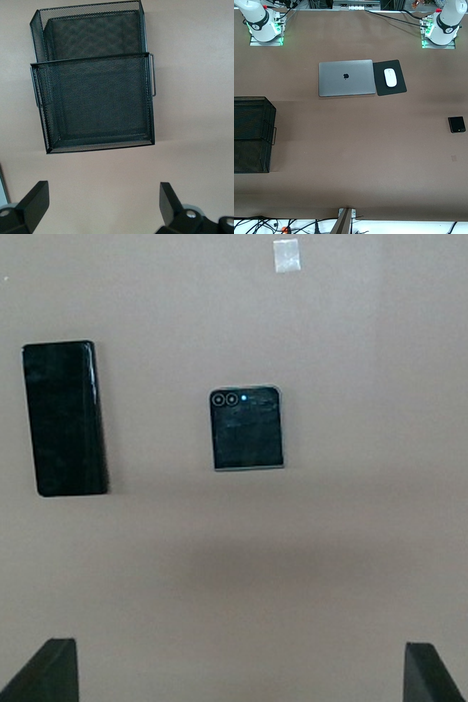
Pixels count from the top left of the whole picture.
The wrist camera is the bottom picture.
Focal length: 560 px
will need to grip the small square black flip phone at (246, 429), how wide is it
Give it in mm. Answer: About 70 mm across.
